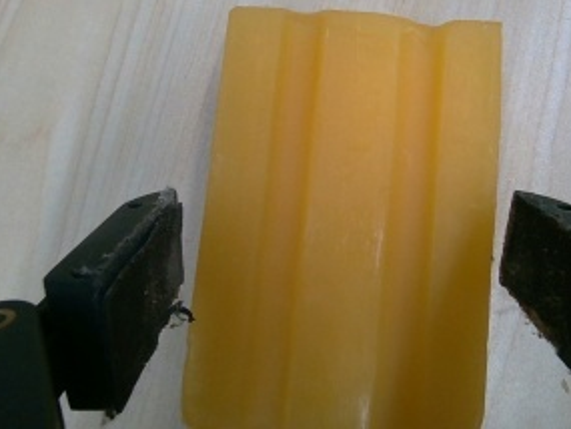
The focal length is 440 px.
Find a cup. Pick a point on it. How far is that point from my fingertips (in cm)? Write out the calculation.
Where the fingertips would meet: at (341, 217), depth ≈ 11.4 cm
Cup: at (345, 219), depth ≈ 10.5 cm
Ahead = object depth - fingertip depth = 10.5 - 11.4 = -0.9 cm
Right of the fingertips ≈ 0.0 cm
Down from the fingertips ≈ 0.0 cm
Total distance = √(ahead² + right² + down²) = √((-0.9)² + 0.0² + 0.0²) = 0.9 cm
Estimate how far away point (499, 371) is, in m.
0.127
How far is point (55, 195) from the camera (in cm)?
14.2
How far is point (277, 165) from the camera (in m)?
0.108
